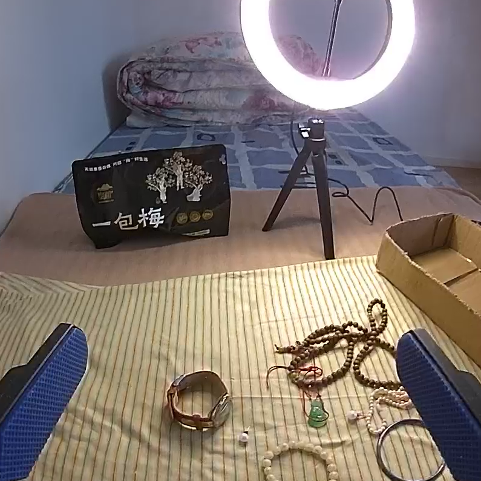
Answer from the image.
* **viewer distance to the green pendant:** 308 millimetres
* **the black snack bag physical width:** 123 millimetres
* **the brown-strap watch distance to camera:** 335 millimetres
* **max dimension of the black snack bag:** 235 millimetres
